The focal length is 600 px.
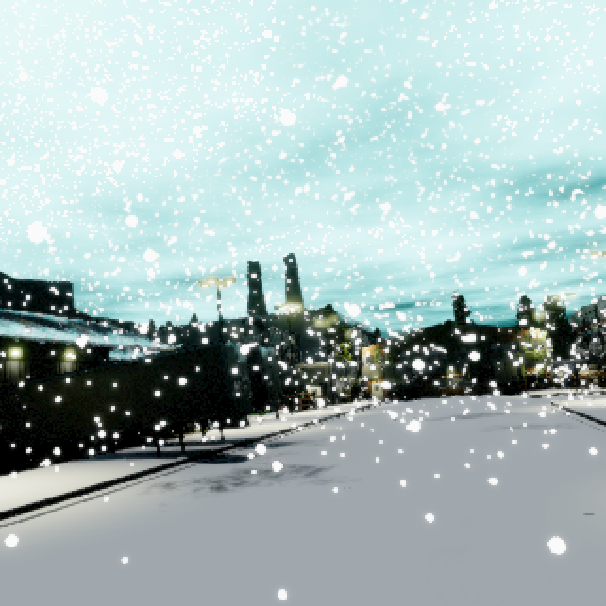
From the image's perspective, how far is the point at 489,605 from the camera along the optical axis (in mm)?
7373

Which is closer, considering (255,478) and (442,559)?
(442,559)

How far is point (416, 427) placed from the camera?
746 centimetres

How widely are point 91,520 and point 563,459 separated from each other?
533 inches

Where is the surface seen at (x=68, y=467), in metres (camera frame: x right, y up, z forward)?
(-8.97, -6.31, 21.83)

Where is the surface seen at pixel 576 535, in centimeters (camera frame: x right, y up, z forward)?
(421, -372, 1037)

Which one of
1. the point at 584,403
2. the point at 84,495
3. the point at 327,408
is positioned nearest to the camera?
the point at 84,495

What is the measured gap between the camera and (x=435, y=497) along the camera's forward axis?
46.1 ft

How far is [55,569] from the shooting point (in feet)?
30.6

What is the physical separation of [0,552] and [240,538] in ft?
14.7

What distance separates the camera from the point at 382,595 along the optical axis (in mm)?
7748

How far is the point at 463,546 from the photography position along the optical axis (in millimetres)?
9917

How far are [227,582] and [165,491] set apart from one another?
882cm

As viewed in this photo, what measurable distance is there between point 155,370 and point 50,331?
950 centimetres

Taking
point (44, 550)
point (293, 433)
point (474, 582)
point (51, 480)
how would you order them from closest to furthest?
point (474, 582), point (44, 550), point (51, 480), point (293, 433)

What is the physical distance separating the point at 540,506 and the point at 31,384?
814 inches

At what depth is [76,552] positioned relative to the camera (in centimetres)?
1036

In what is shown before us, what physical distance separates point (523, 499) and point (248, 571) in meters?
6.96

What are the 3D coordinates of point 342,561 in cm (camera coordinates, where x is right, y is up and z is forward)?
(51, -392, 929)

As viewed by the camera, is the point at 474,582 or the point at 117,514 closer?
the point at 474,582

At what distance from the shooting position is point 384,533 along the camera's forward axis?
10.9 meters

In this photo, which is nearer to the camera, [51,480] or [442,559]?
[442,559]

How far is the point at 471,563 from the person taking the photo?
9.01m
